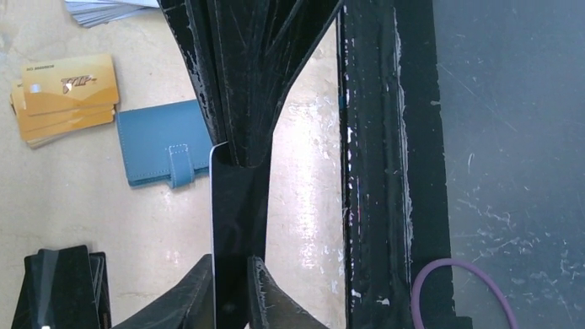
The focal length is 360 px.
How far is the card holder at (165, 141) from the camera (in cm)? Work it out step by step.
Real span ≈ 8.4 cm
Endpoints: (159, 105), (173, 188)
Apparent span = √((173 − 159)² + (188 − 105)²) = 84 px
Depth = focal length × real span ÷ apparent span = 360 × 8.4 ÷ 84 = 36.0 cm
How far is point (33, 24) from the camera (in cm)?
37.2
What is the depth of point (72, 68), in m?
0.355
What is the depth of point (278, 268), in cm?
35.8
